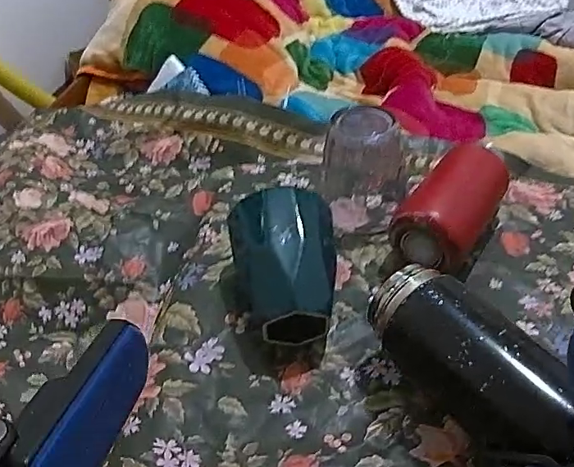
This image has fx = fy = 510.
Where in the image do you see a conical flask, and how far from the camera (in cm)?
not visible
Could you estimate how far the tumbler at column 448, row 208 is from the camera (cm)?
33.3 cm
Find a flask. Give the pixel, then the depth in cm.
column 476, row 359, 23.0 cm
So how far away from us is the faceted cup at column 284, row 281 in this picture (cm)?
30.0 cm
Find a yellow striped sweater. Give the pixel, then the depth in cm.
no yellow striped sweater in view
